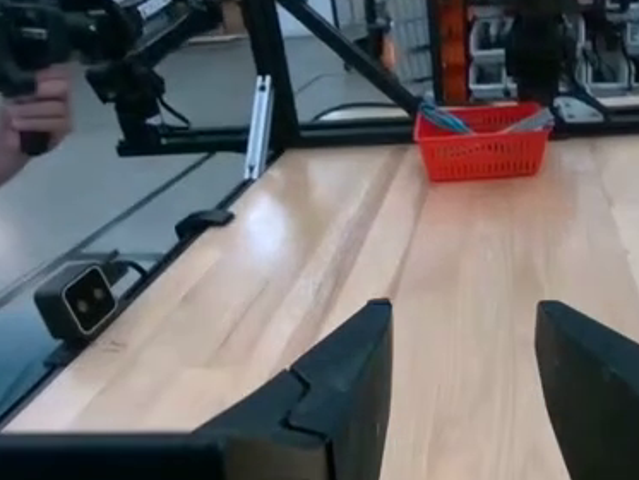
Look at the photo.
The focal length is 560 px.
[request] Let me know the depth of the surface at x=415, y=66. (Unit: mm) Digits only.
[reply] 2993
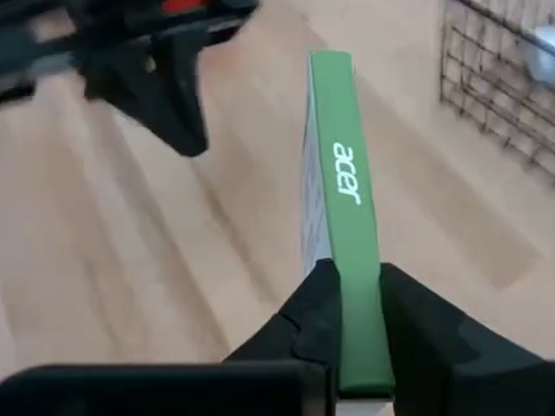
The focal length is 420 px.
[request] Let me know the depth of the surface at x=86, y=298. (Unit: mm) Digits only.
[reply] 332
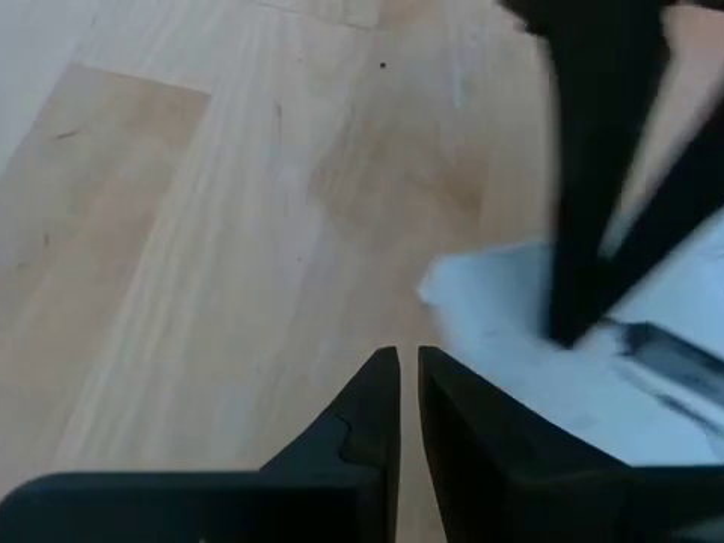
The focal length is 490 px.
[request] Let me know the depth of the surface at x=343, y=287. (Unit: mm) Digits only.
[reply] 134
